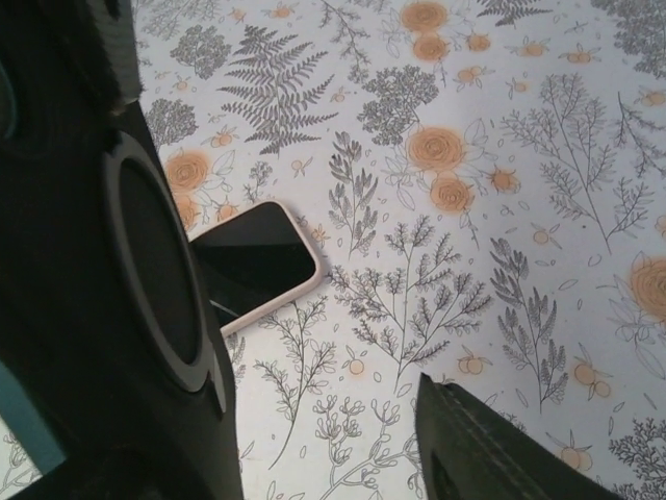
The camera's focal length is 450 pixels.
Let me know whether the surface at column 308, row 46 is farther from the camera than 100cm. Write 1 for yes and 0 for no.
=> 0
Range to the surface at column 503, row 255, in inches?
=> 11.9in
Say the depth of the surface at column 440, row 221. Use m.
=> 0.315m
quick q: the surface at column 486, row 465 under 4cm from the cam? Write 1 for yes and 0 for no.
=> 0
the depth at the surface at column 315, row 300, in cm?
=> 29.7cm
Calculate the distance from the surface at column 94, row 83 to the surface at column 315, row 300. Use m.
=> 0.231m
